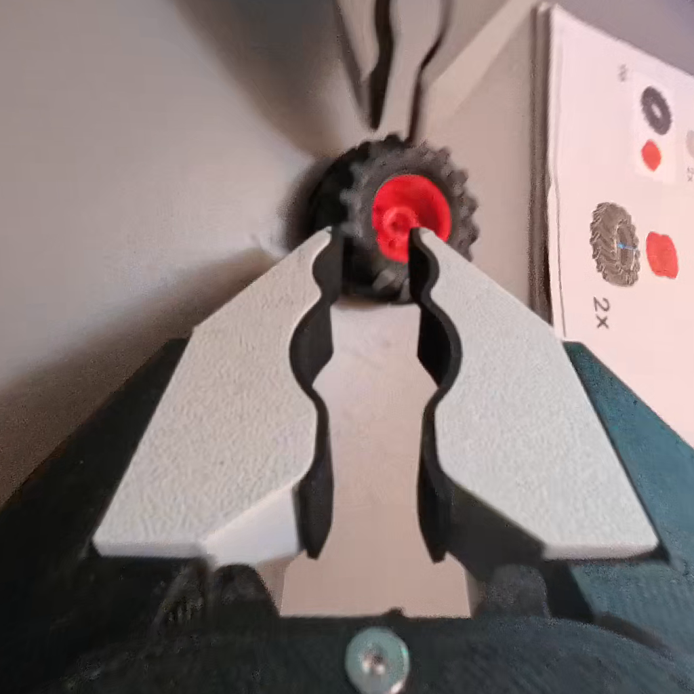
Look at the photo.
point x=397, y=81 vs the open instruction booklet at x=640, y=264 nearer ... Point x=397, y=81
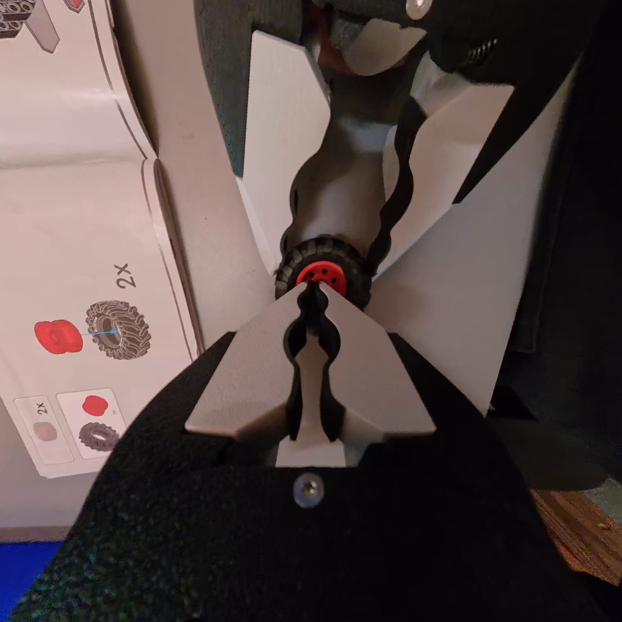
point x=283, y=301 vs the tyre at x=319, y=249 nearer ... Point x=283, y=301
